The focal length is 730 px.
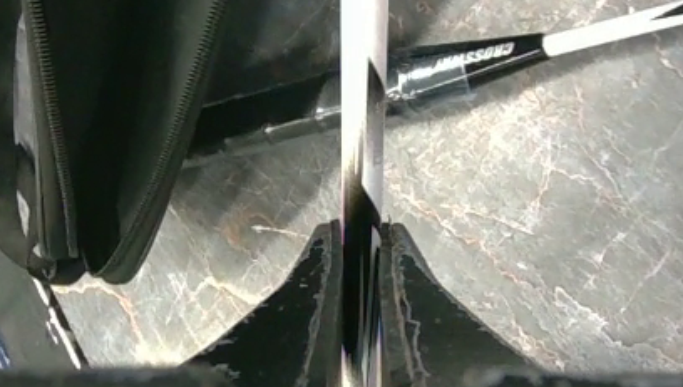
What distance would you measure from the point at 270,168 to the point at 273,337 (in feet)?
0.766

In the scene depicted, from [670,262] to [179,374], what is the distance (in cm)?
22.4

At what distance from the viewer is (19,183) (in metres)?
0.412

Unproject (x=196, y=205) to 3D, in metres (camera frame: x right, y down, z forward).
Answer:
(-0.068, 0.005, 0.348)

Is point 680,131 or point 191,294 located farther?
point 191,294

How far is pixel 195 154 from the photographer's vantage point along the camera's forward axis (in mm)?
316

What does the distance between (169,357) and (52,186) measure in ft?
0.453

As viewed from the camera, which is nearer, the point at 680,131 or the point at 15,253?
the point at 680,131

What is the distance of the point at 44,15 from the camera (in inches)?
8.67

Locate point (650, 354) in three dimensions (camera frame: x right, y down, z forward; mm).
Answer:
(101, 52, 235)

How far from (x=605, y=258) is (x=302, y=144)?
13.2cm

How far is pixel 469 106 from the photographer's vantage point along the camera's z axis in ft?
0.861

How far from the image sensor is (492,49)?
229 mm

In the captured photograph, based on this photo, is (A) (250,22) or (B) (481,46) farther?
(A) (250,22)

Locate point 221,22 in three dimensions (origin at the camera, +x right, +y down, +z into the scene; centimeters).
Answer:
(-3.8, -5.5, 23.1)

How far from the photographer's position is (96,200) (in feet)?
0.892

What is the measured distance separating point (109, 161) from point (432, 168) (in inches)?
4.72

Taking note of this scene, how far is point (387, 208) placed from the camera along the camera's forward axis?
0.286 meters

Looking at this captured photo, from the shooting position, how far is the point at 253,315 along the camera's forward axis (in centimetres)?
9.8

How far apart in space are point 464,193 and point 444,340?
184mm

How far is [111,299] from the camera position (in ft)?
1.277

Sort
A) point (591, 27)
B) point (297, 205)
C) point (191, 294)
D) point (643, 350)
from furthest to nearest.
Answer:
1. point (191, 294)
2. point (297, 205)
3. point (643, 350)
4. point (591, 27)

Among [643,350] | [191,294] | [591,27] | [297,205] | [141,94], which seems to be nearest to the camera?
[591,27]
